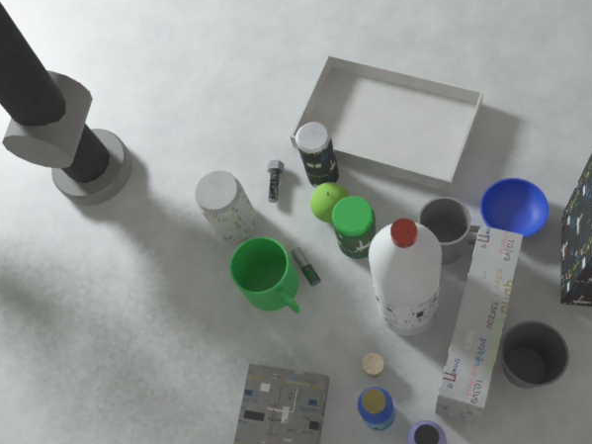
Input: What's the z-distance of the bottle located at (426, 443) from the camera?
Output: 834 millimeters
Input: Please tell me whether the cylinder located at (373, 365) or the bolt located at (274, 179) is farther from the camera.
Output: the bolt
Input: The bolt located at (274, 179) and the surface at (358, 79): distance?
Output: 242 millimeters
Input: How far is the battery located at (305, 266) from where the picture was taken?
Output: 1085 millimeters
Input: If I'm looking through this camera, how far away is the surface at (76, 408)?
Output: 1074 millimeters
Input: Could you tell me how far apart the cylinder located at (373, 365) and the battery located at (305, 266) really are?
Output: 188 millimeters
